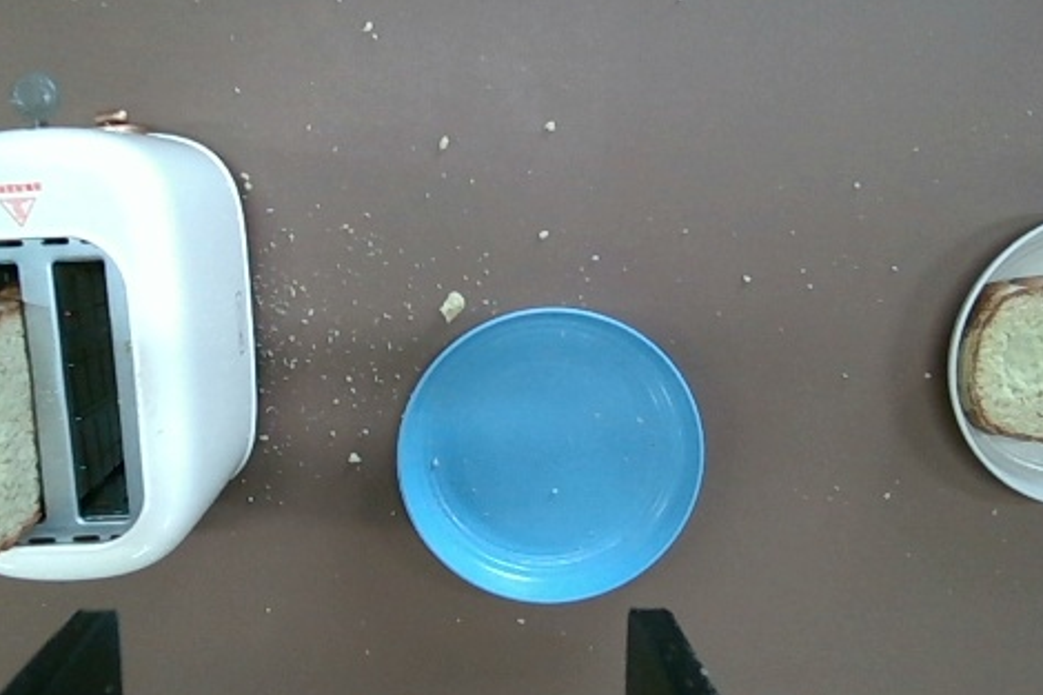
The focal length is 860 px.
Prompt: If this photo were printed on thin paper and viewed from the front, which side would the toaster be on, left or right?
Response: left

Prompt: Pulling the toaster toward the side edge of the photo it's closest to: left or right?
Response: left

